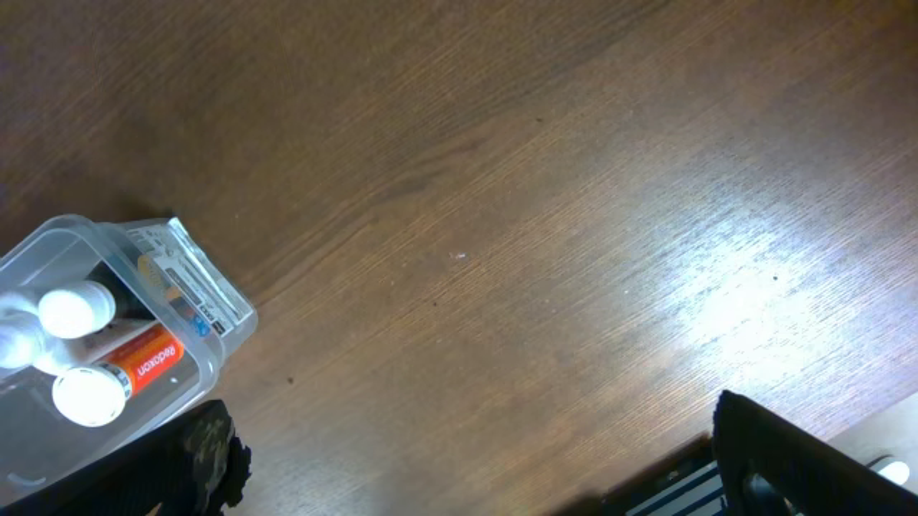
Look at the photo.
From the hand's current position, the white cap seen at (78, 307) is to the left.
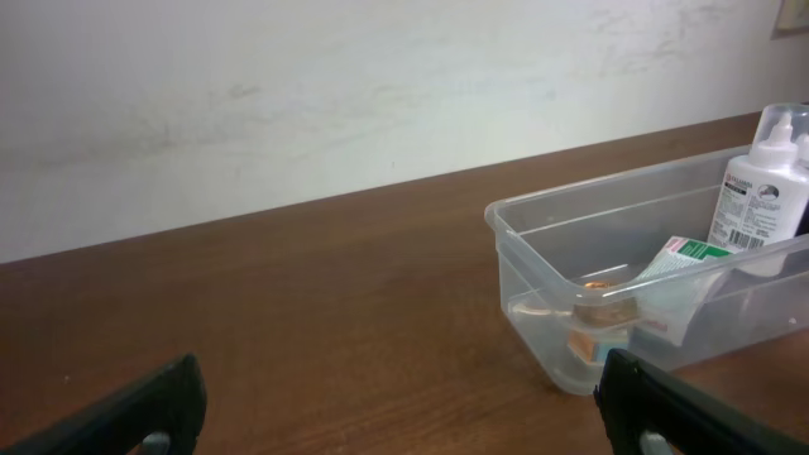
From the hand's current position, the white cap seen at (774, 152) is to the right.
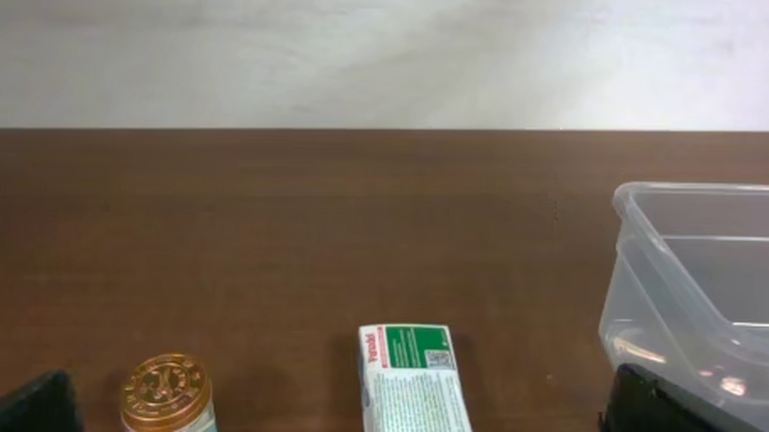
From the hand's current position, the jar seen at (169, 416) is to the left.
